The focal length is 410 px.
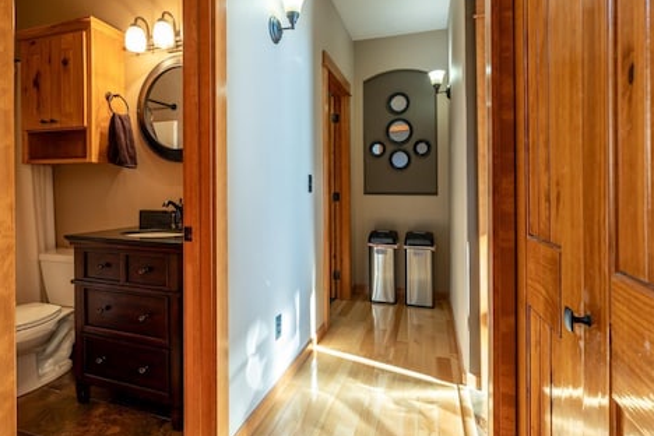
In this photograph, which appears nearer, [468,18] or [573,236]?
[573,236]

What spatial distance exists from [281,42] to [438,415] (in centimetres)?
208

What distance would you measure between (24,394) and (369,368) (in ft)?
6.31

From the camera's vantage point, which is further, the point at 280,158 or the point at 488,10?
the point at 280,158

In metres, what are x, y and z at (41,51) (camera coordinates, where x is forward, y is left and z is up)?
(2.35, 1.79, 1.04)

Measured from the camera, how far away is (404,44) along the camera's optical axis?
13.6 feet

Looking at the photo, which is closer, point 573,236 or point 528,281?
point 573,236

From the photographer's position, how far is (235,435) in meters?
1.72

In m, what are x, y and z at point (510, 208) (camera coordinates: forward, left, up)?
(1.18, -0.51, 0.03)

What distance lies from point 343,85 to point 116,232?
246 cm

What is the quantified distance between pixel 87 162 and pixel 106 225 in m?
0.42

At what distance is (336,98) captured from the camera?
13.2ft

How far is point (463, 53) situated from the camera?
7.45ft

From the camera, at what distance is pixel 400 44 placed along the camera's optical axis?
13.6 feet

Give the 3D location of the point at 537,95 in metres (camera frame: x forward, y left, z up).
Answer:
(0.98, -0.49, 0.29)

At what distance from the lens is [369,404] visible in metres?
2.15

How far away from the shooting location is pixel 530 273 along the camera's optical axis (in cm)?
106

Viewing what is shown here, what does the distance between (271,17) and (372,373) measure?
6.85 feet

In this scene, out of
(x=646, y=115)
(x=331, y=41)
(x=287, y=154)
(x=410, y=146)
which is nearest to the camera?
(x=646, y=115)

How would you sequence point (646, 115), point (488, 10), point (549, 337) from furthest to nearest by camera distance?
point (488, 10) → point (549, 337) → point (646, 115)

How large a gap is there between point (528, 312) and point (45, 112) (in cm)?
278

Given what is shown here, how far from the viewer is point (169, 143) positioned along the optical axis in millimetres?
2376

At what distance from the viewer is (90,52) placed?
2234mm
